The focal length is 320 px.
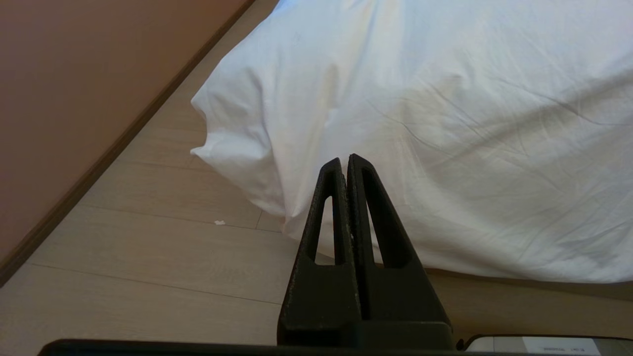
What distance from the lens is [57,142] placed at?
92.9 centimetres

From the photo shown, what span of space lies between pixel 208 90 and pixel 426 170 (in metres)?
0.33

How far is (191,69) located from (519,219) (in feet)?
4.99

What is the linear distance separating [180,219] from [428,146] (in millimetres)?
781

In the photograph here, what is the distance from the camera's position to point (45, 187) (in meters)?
0.91

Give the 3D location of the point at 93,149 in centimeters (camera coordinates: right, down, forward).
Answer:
(-73.5, -10.3, 104.9)

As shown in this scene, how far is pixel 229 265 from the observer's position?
0.83m

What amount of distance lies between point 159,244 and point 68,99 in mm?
523

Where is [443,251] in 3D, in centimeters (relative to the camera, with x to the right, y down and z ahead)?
(17.5, 9.8, 44.9)

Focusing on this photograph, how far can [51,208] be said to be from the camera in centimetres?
92.8

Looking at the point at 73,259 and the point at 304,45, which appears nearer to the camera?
the point at 304,45

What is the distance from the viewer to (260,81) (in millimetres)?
428

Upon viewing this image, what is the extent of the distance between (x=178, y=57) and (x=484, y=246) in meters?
1.46

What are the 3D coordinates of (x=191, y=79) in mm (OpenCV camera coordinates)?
(-568, -456, 1449)

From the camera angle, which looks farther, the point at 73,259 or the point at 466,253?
the point at 73,259

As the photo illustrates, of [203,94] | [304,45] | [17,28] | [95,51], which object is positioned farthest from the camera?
[95,51]

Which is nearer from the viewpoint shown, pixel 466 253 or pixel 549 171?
pixel 549 171

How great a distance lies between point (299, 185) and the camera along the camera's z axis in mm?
425

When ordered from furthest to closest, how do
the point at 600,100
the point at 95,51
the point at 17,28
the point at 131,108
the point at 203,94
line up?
1. the point at 131,108
2. the point at 95,51
3. the point at 17,28
4. the point at 203,94
5. the point at 600,100

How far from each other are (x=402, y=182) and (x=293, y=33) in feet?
0.81

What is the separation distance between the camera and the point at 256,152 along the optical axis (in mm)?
437

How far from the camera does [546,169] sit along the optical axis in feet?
1.21

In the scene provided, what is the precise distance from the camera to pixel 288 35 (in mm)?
435
